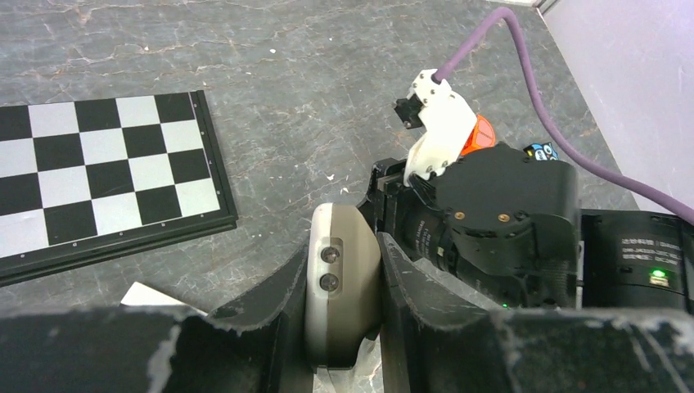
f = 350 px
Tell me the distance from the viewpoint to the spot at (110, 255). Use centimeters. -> About 33.6 centimeters
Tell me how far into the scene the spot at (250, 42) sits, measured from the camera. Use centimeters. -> About 48.9 centimeters
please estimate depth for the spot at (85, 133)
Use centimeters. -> About 34.0 centimeters
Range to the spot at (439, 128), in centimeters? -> About 25.4 centimeters
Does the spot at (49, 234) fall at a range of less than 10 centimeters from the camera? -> Nope
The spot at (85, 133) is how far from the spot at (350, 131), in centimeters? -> About 30.2 centimeters
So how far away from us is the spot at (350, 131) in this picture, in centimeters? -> About 49.6 centimeters
